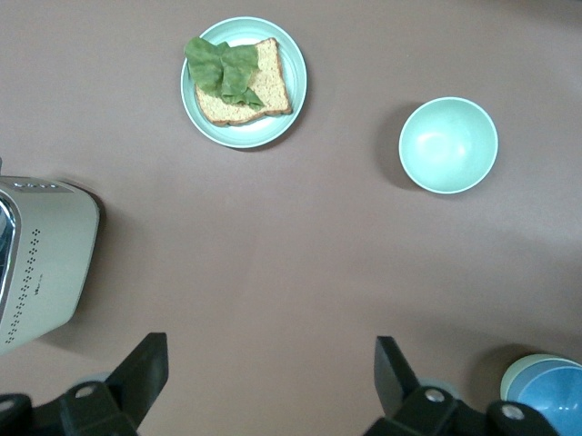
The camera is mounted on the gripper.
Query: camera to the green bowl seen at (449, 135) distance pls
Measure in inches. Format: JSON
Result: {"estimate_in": 21.0}
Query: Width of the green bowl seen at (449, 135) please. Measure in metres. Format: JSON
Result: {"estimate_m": 0.134}
